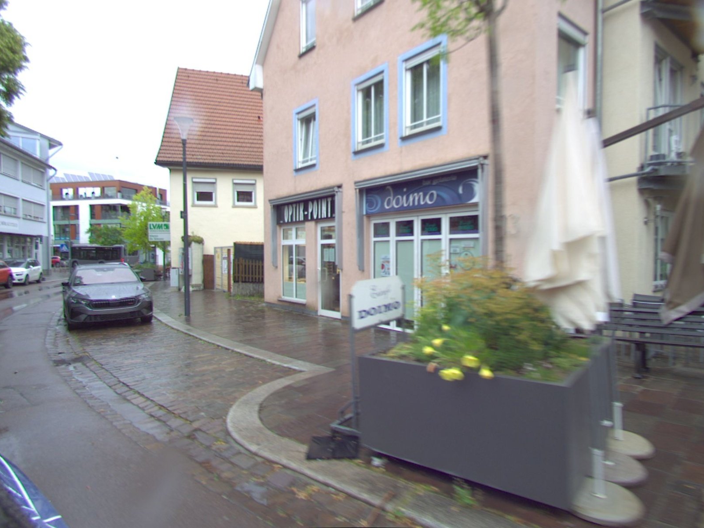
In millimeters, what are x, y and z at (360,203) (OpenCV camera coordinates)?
(181, -1227, 9195)

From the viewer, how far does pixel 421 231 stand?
822 cm

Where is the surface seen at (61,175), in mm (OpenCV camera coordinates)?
(-25057, -7390, 38549)

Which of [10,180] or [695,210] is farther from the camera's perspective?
[10,180]

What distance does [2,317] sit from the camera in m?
14.3

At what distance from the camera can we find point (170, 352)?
20.8 m

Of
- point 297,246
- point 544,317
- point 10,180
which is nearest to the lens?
point 544,317

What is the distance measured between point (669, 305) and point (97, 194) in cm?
7824

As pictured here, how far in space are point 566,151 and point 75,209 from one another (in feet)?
264

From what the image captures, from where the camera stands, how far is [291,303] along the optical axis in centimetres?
1219

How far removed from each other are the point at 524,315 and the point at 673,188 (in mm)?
6321

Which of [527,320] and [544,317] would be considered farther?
[527,320]

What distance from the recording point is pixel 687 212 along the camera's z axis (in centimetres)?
833

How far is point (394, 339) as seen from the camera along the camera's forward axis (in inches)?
348

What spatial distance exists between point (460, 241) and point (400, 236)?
10.2ft

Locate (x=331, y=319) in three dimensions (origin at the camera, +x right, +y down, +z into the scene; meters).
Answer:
(-0.50, 1.30, 10.68)

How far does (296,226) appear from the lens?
11.5 meters

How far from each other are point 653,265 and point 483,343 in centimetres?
315

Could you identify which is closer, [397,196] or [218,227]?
[397,196]

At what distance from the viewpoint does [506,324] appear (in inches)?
105

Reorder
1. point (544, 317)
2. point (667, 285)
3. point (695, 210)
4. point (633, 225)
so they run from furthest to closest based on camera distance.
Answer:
point (695, 210)
point (667, 285)
point (633, 225)
point (544, 317)

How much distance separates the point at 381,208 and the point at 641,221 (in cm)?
451

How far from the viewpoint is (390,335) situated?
29.4 ft
